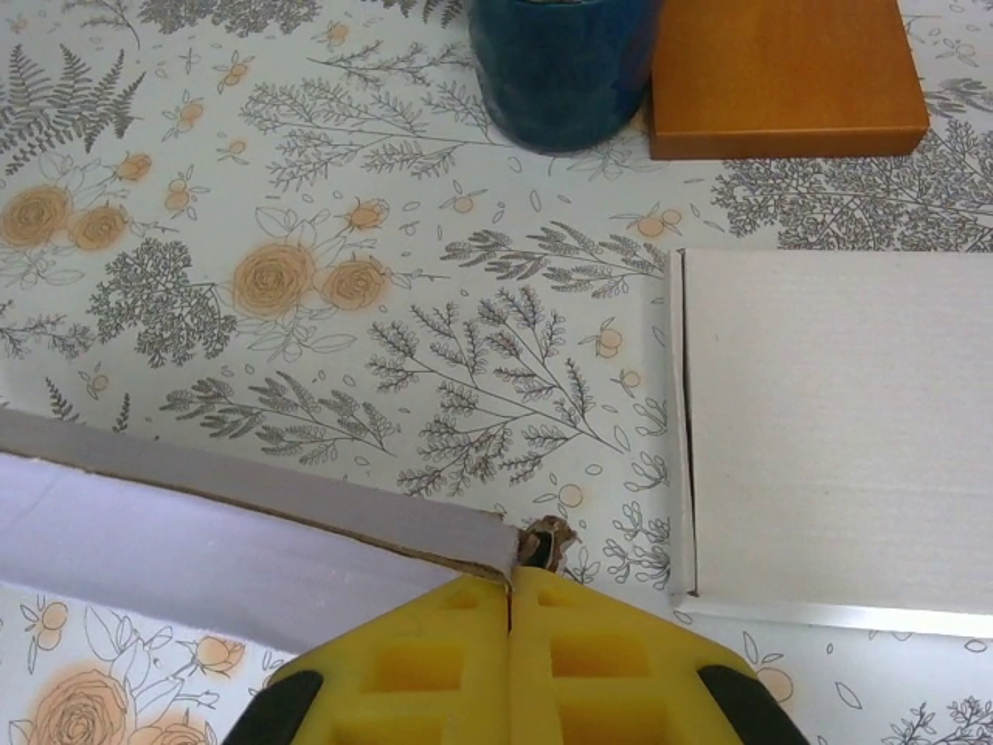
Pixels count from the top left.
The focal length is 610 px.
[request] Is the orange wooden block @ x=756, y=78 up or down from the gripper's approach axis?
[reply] up
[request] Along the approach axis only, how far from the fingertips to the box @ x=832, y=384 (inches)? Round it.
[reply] approx. 5 inches
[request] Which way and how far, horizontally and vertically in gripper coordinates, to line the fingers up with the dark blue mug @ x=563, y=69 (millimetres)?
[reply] right by 26 millimetres, up by 80 millimetres
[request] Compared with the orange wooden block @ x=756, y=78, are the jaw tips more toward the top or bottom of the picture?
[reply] bottom
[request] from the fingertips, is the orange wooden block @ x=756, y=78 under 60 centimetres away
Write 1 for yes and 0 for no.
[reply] 1
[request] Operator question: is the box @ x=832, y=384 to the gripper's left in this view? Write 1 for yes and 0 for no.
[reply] 0
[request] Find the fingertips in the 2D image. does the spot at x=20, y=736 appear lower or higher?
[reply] lower
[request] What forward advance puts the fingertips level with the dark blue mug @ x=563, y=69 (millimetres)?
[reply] approx. 207 millimetres
